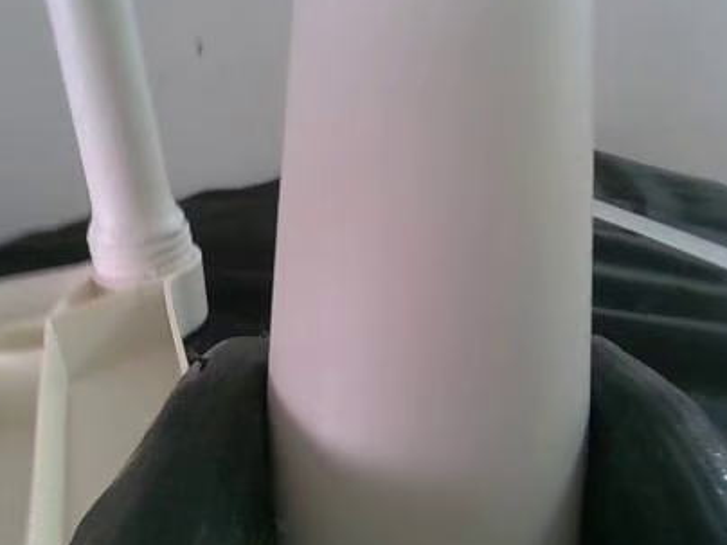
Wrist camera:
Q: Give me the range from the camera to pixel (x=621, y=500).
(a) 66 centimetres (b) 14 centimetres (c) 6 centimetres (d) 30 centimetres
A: c
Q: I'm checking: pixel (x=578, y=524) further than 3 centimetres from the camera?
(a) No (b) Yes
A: b
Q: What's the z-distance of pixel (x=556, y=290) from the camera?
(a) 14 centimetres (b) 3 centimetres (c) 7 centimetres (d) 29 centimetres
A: c
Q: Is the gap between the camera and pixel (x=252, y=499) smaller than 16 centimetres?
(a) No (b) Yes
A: b
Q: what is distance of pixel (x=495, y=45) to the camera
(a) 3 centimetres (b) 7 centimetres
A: b
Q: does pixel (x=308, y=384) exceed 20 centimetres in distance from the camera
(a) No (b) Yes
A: a
